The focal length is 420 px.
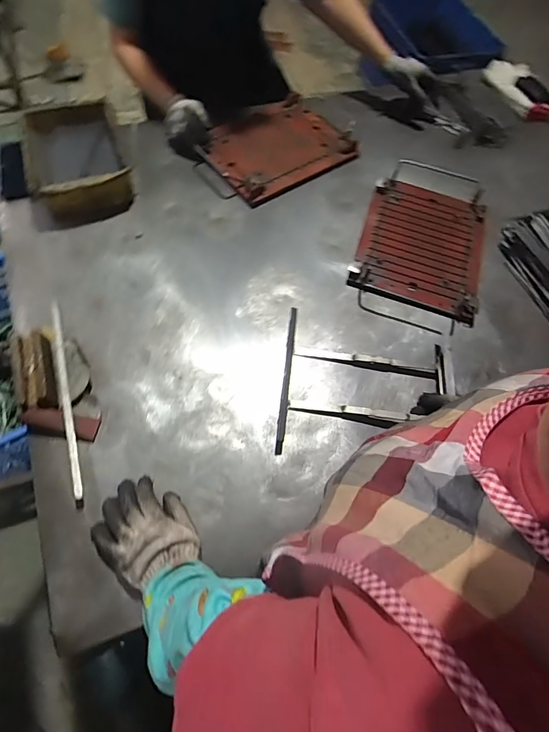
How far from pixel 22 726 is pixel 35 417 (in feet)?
3.088

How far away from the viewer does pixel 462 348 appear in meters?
0.768

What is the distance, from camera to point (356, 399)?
68.9 centimetres

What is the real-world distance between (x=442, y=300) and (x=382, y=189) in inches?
11.24

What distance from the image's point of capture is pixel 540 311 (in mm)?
800

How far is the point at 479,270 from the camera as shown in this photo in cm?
82.5

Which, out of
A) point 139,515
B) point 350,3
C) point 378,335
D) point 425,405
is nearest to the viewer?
point 139,515

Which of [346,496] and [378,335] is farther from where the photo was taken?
[378,335]

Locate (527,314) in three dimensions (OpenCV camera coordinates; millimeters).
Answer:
(482, -99, 796)

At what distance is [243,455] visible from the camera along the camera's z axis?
2.086 feet

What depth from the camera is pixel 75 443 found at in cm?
61.0

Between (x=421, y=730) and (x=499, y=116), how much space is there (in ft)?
4.265

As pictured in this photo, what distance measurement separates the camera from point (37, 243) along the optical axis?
30.90 inches

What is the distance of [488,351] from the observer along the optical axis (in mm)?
766

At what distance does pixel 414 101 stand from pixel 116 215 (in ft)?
2.473

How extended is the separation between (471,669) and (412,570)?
48mm

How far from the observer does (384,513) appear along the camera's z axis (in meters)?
0.227

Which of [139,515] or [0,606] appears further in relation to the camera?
[0,606]

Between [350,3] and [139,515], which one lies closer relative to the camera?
[139,515]

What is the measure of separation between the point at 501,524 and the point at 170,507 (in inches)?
19.21

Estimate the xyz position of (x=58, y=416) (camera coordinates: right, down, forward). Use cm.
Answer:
(-32.5, 7.6, 62.8)

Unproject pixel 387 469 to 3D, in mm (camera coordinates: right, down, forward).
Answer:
(71, 66, 264)

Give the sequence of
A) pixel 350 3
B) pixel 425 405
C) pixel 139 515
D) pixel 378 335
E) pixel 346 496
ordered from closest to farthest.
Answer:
pixel 346 496, pixel 139 515, pixel 425 405, pixel 378 335, pixel 350 3
